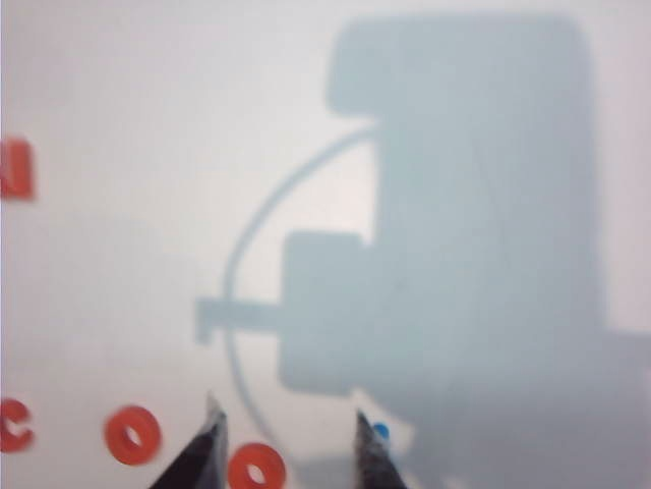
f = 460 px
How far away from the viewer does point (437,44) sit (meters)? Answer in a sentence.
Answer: The camera sees point (437,44) at a depth of 0.156 m.
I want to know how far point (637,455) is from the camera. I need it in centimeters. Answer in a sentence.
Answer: In this image, the depth of point (637,455) is roughly 17.0 cm.
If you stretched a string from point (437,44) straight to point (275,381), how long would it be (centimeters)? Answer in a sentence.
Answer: Point (437,44) and point (275,381) sit about 14.1 cm from each other.
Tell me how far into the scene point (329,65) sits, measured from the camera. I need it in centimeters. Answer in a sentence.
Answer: From the viewpoint of this photo, point (329,65) is 16.4 cm away.
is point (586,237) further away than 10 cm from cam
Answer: Yep.
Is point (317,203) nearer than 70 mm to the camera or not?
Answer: Nope.
